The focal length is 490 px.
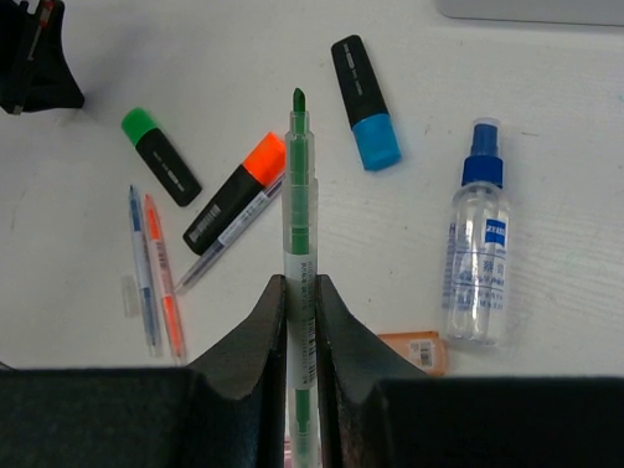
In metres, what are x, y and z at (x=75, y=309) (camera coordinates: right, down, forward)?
(-0.199, 0.064, 0.408)

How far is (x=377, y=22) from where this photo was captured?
0.35 meters

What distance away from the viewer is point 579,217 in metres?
0.27

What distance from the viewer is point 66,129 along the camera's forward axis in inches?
18.41

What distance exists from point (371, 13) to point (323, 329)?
12.51 inches

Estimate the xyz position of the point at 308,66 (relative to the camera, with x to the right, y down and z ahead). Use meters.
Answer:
(-0.003, -0.128, 0.370)

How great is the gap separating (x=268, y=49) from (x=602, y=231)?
27.3 cm

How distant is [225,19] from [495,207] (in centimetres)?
28.8

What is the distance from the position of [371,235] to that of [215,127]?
6.44 inches

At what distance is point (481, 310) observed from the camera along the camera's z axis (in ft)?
0.85

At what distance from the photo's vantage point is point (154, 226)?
1.277 ft

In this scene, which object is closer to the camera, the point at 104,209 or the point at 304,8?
the point at 304,8

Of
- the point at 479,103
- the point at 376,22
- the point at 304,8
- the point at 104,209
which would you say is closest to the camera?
the point at 479,103

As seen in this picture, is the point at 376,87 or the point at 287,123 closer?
the point at 376,87

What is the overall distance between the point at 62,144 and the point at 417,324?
375 mm

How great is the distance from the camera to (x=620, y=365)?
0.25 metres

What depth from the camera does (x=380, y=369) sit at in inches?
3.19

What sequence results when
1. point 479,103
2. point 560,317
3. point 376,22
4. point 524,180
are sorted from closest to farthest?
point 560,317 → point 524,180 → point 479,103 → point 376,22

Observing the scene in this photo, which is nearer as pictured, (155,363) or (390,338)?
(390,338)

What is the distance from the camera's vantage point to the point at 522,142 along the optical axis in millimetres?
294

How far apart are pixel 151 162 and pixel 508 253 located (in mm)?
277

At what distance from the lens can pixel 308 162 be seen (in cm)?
12.9

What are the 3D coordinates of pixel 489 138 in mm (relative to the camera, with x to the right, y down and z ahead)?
(103, -56, 282)
